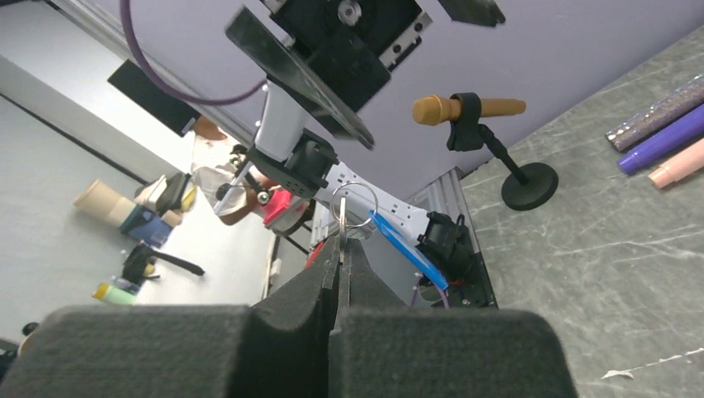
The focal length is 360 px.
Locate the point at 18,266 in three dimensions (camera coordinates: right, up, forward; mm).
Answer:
(-2025, -413, 2124)

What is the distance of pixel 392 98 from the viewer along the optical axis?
0.803 m

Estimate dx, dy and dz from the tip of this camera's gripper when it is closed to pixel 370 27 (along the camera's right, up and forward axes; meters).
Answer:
(0.014, 0.137, 0.100)

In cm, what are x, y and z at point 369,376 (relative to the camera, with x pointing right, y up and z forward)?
(0.1, -1.5, 2.9)

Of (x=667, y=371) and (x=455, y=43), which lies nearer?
(x=667, y=371)

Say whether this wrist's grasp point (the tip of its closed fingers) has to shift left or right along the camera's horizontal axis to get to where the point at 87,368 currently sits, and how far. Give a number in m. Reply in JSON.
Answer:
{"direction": "left", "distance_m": 0.017}

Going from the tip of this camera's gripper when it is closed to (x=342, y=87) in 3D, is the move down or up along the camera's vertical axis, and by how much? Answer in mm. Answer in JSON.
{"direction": "up", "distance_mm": 96}

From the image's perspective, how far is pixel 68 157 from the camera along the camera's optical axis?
2680 mm

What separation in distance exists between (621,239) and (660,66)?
14.70 inches

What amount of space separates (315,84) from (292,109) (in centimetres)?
23.4

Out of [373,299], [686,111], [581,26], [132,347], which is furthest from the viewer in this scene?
[581,26]

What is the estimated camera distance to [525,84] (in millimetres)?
769

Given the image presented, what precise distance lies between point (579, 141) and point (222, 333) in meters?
0.808

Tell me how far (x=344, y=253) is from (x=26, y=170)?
3.230 metres

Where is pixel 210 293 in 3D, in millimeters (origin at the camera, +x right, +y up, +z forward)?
(-1096, -710, 2655)

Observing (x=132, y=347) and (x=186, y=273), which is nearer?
(x=132, y=347)

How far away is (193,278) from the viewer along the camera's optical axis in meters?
2.626

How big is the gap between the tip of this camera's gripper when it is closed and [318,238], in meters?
1.111

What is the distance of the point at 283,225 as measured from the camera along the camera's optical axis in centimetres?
168.0

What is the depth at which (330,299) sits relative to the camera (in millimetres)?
84

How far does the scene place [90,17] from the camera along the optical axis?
679 mm

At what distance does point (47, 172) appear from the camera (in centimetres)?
251.7

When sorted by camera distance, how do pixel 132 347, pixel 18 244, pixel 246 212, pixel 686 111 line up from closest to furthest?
pixel 132 347 → pixel 686 111 → pixel 246 212 → pixel 18 244

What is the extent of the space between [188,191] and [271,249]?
88.4cm

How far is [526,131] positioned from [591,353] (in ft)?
1.674

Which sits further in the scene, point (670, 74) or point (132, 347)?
point (670, 74)

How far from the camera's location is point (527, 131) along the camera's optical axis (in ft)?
2.718
